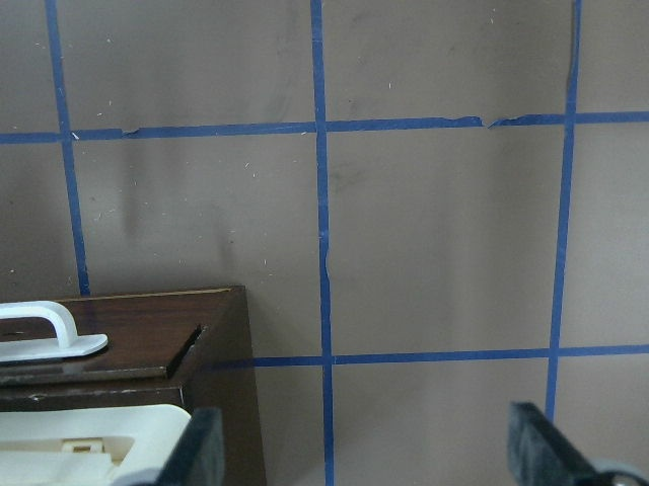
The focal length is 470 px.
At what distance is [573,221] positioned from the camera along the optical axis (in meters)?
0.464

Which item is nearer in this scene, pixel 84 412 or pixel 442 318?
pixel 84 412

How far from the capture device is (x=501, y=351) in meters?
0.491

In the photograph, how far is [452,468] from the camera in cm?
51.8

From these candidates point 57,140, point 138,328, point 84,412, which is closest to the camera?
point 84,412

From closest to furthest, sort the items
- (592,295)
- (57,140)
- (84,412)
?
1. (84,412)
2. (57,140)
3. (592,295)

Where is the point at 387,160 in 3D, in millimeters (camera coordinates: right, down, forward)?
(59, -82, 452)

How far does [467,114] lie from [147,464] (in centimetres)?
38.4

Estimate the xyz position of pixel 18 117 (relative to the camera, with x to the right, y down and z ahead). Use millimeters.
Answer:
(-290, -121, 443)

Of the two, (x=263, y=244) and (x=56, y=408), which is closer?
(x=56, y=408)

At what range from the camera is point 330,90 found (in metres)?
0.439

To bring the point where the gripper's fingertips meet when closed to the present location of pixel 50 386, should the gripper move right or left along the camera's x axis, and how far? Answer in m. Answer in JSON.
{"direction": "left", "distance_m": 0.186}

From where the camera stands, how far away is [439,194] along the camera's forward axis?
0.459 m

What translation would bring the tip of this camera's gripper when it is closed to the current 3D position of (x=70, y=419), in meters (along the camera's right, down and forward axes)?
(-0.164, 0.046, 0.118)

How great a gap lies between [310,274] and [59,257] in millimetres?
252

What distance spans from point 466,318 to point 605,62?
0.275 meters

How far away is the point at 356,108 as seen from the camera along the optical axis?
44.2 cm

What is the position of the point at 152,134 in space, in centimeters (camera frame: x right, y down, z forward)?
(-16.4, -10.6, 44.6)

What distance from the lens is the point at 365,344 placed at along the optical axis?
489mm

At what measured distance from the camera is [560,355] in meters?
0.492

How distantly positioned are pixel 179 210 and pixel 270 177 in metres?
0.094

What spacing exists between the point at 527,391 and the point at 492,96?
30.7 cm

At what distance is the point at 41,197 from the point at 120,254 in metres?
0.092

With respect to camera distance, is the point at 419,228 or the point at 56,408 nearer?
the point at 56,408

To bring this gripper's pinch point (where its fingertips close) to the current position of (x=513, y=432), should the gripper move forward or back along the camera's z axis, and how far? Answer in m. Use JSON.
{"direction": "back", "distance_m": 0.020}

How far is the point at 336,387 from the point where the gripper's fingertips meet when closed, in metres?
0.350

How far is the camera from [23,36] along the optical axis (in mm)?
428
